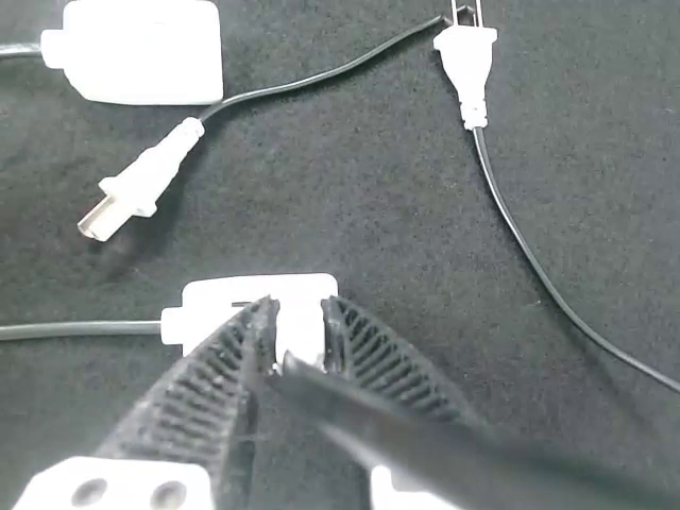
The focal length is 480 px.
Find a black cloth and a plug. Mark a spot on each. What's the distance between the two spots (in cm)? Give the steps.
Black cloth: at (351, 180), depth ≈ 18.4 cm
Plug: at (133, 191), depth ≈ 15.3 cm
Gap across the image ≈ 7.1 cm
Depth gap = 18.4 - 15.3 = 3.1 cm
Total distance = √(gap across the image² + depth gap²) = √(7.1² + 3.1²) = 7.7 cm
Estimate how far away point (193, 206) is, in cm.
17.2
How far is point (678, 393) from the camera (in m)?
0.20
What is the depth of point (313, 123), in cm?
18.5
